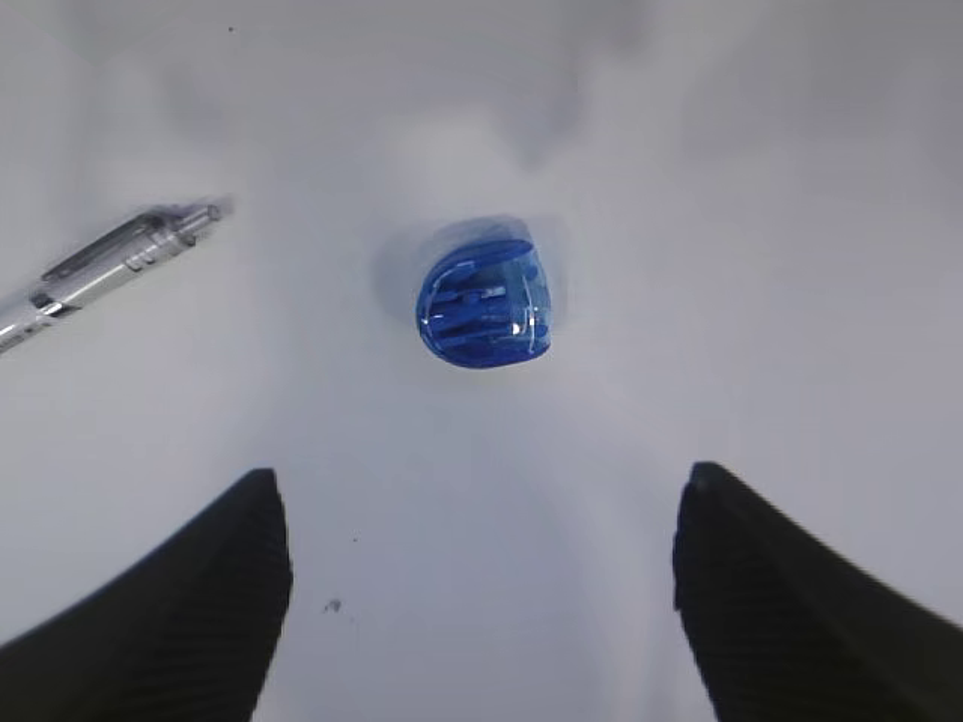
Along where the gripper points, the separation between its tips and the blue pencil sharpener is 105 millimetres.
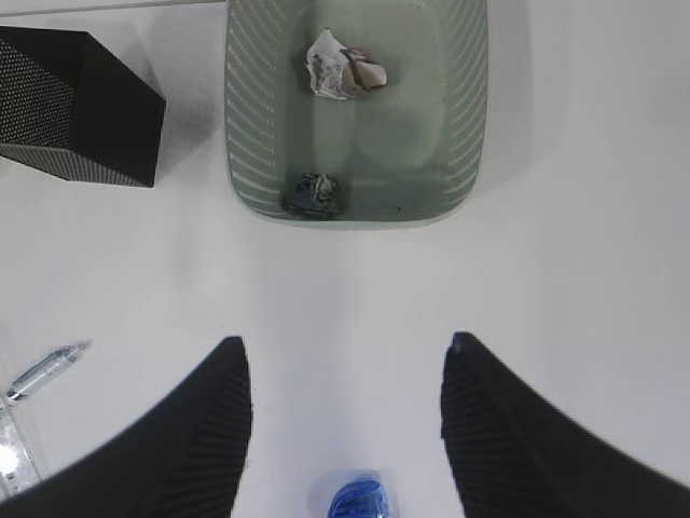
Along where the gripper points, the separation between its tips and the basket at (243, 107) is 254 millimetres.
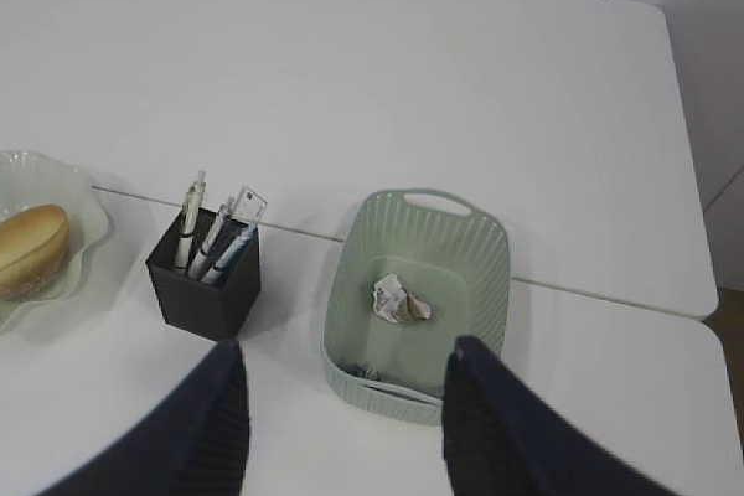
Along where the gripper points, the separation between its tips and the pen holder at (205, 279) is 383 millimetres.
